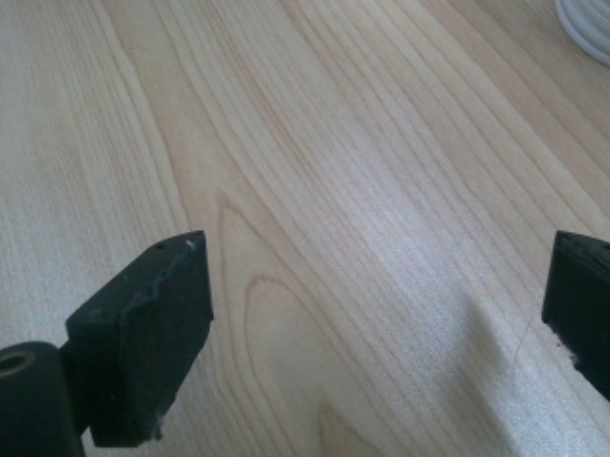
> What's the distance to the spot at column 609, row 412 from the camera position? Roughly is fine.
approx. 11 cm
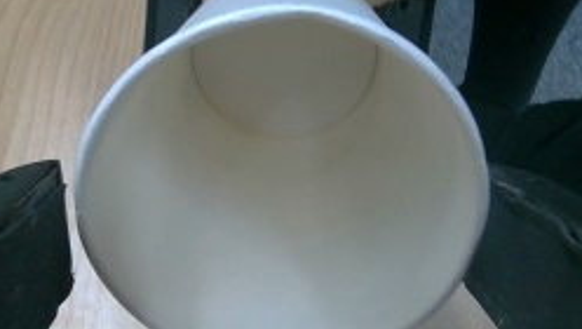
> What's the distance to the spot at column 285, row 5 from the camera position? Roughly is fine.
approx. 7 cm
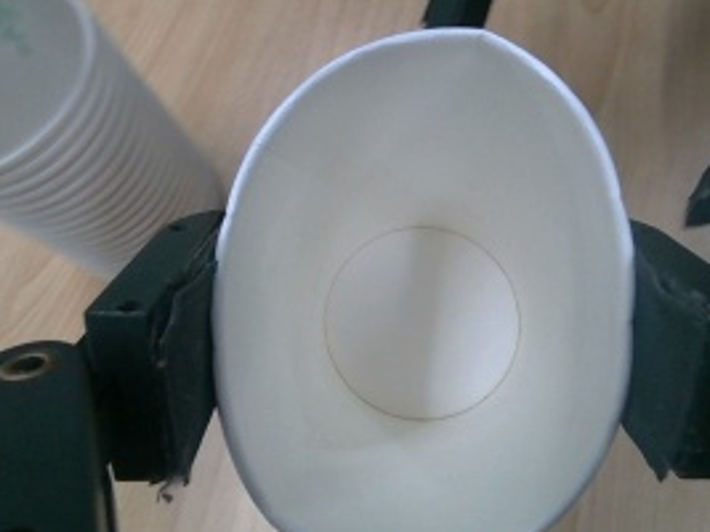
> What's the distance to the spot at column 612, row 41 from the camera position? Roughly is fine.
approx. 25 cm
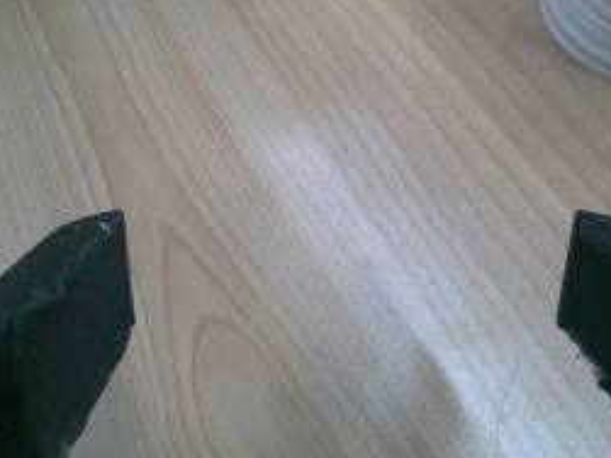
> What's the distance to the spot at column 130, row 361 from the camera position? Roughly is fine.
approx. 14 cm
